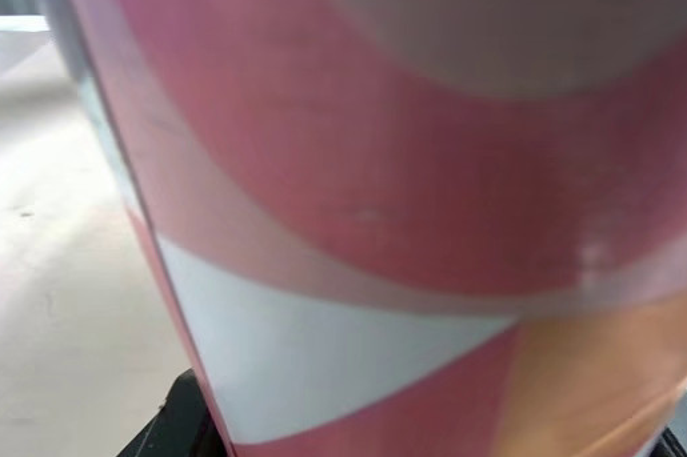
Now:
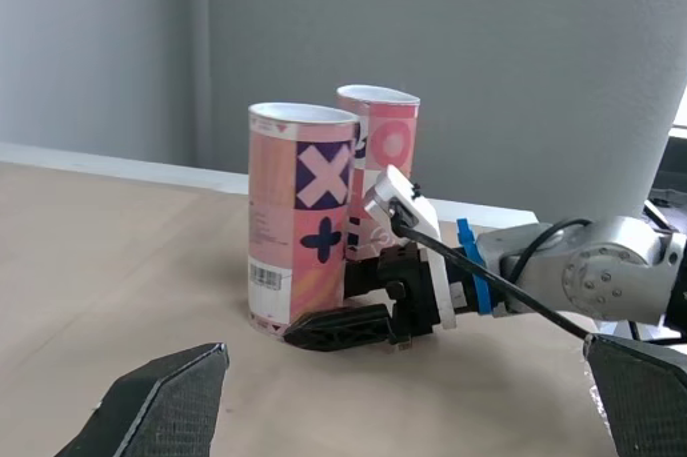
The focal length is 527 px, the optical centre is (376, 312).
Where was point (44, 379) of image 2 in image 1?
out of view
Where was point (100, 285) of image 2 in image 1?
out of view
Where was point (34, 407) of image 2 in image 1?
out of view
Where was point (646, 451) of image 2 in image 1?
on the gripper
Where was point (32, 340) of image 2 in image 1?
out of view
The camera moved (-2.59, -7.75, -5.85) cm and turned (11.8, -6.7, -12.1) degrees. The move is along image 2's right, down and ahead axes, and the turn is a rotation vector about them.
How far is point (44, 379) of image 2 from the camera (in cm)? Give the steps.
Same point in image 1: out of view, so can't triangulate
Estimated depth: about 30.2 cm
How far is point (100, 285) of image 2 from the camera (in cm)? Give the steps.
Same point in image 1: out of view, so can't triangulate
Estimated depth: about 40.5 cm
